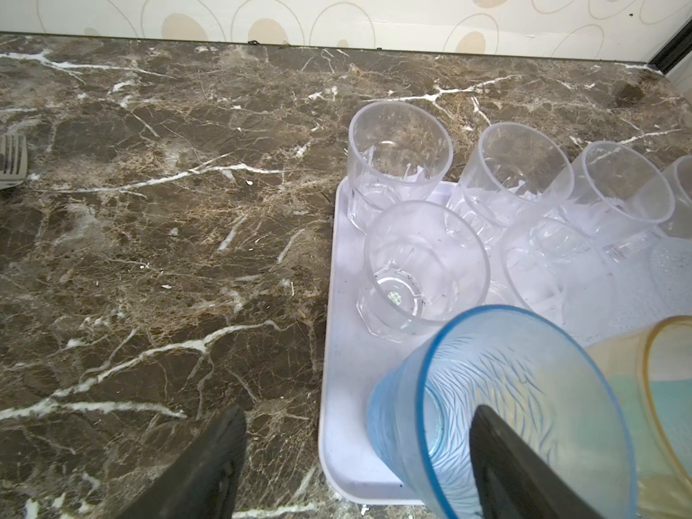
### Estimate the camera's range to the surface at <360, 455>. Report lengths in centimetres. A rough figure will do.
It's about 22 cm away.

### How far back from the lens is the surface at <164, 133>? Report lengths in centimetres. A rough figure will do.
Roughly 32 cm.

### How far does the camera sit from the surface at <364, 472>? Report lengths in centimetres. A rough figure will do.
It's about 21 cm away.

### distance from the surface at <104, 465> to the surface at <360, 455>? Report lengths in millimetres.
About 171 mm.

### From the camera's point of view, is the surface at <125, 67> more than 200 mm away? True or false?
true

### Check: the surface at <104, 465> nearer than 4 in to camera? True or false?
false

